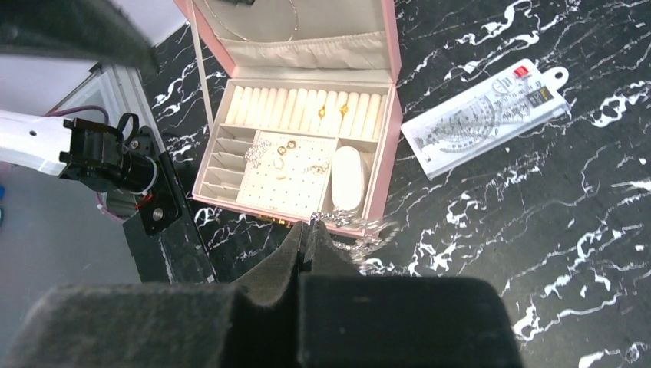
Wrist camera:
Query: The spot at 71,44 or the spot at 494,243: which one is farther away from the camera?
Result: The spot at 494,243
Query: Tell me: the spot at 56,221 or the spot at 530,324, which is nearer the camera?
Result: The spot at 530,324
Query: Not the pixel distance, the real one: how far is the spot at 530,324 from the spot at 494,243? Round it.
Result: 9 cm
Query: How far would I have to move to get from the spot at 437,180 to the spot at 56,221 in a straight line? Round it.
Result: 69 cm
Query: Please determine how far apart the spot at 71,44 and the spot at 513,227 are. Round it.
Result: 40 cm
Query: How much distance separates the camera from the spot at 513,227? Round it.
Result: 37 cm
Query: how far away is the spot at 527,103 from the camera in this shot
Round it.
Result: 39 cm
